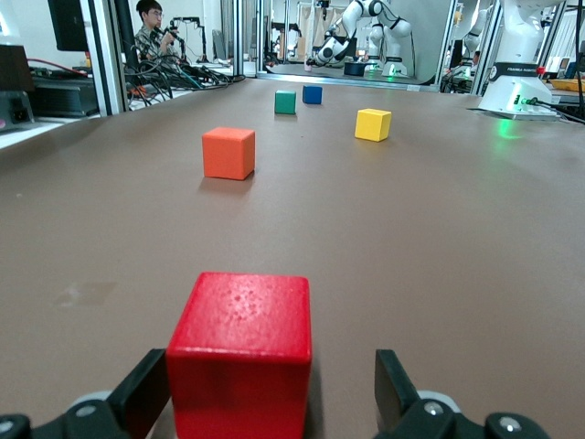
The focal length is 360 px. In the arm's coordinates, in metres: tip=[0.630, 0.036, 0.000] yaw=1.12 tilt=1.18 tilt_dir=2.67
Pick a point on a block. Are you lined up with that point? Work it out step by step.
Block: pixel (242, 351)
Spot straight below the gripper: (273, 357)
Error right in the image ≈ -0.009 m
Error up in the image ≈ -0.029 m
Image right, in the arm's axes = (cos(yaw), sin(yaw)) = (cos(1.12), sin(1.12)) = (0.436, 0.900)
Image up, in the arm's axes = (-sin(yaw), cos(yaw)) = (-0.900, 0.436)
Move = error right × image right + error up × image up = -0.009 × (0.436, 0.900) + (-0.029) × (-0.900, 0.436) = (0.022, -0.021) m
Target = tip + move = (0.630, 0.036) + (0.022, -0.021) = (0.652, 0.015) m
Length of the move = √(0.022² + (-0.021)²) = 0.030 m
Lined up (within 0.02 m)? 0.030 ≥ 0.02, so no
